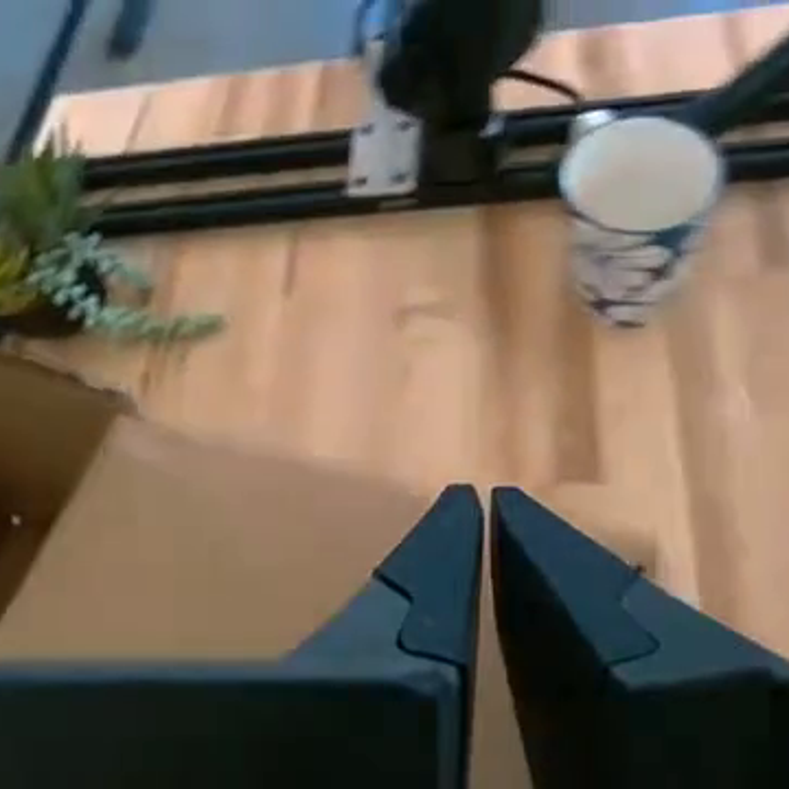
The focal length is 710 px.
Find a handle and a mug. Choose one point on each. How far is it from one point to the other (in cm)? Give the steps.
Handle: pixel (733, 99), depth ≈ 43.1 cm
Mug: pixel (641, 167), depth ≈ 37.6 cm
Offset across the image ≈ 9.5 cm
Depth offset = 43.1 - 37.6 = 5.5 cm
Straight-line distance = √(offset across the image² + depth offset²) = √(9.5² + 5.5²) = 11.0 cm
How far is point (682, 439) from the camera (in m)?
0.413
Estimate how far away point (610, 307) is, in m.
0.426
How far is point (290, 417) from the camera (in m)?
0.467
